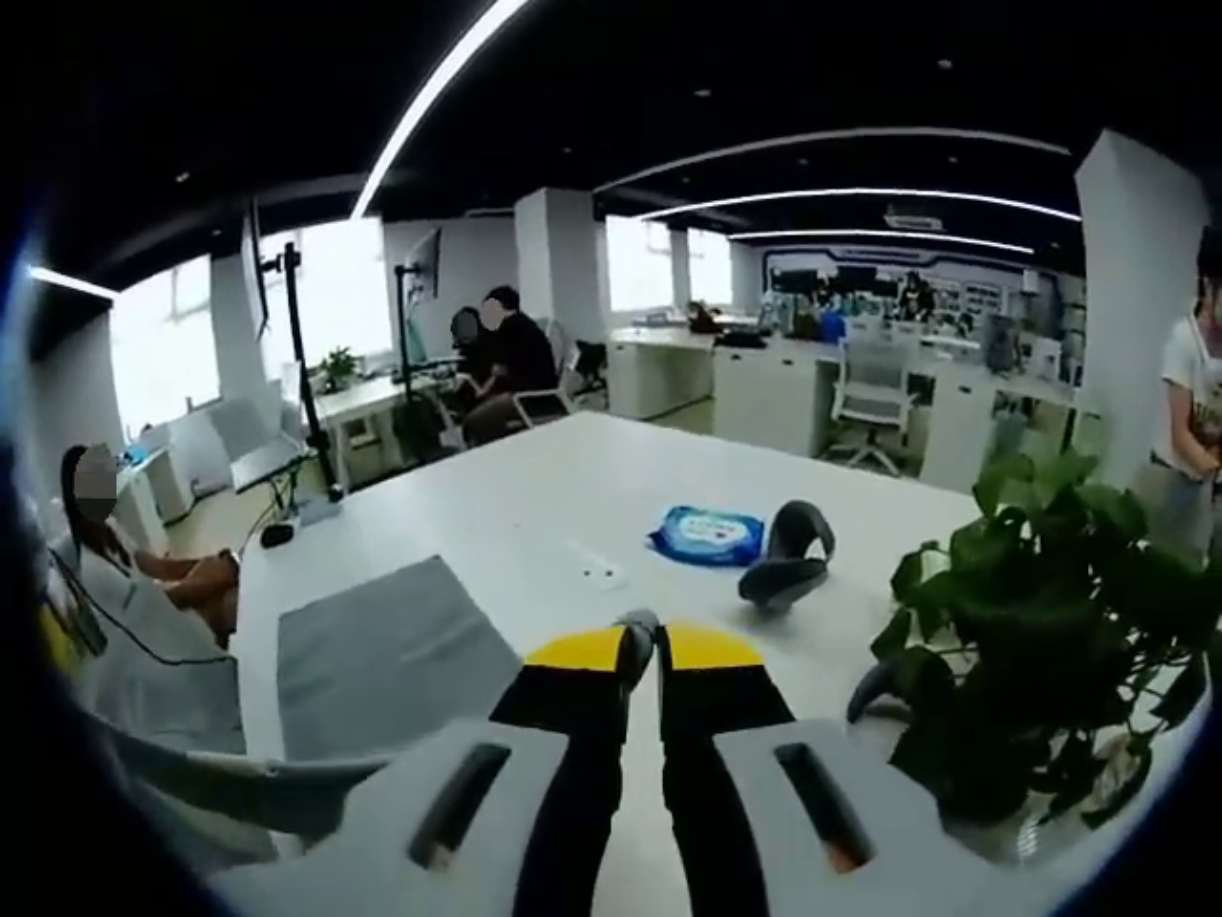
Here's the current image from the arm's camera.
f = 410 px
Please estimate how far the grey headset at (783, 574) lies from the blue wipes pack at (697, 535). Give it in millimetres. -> 213
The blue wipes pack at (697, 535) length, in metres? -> 0.165
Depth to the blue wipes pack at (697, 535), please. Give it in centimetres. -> 62.6
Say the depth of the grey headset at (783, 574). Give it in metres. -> 0.425
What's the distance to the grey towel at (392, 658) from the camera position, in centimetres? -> 40.7
